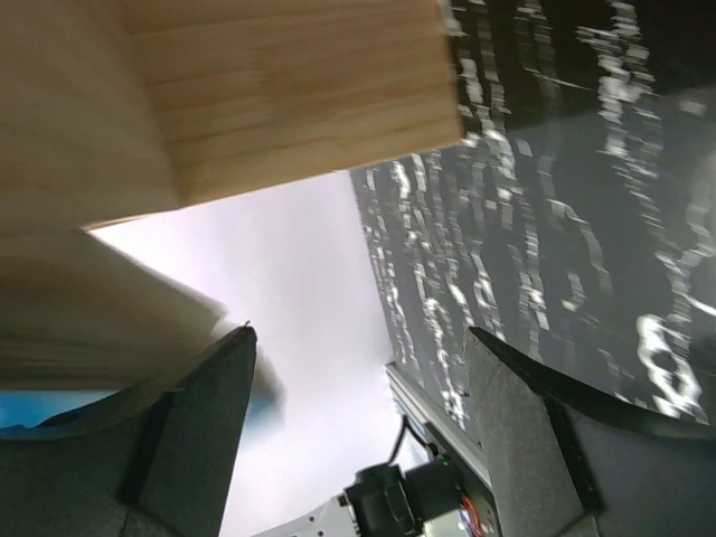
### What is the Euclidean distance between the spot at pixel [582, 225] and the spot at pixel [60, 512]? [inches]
About 9.3 inches.

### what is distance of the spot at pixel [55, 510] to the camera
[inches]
Its depth is about 2.2 inches.

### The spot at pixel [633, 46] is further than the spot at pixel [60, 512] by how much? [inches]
Roughly 4.5 inches.

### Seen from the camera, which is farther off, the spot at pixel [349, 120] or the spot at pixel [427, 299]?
The spot at pixel [427, 299] is further.

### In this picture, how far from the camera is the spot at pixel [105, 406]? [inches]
The spot at pixel [105, 406] sits about 3.1 inches away.

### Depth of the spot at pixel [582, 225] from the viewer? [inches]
I'd say 8.9 inches.

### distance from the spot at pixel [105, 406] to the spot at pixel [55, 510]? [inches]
About 1.0 inches, straight-line.

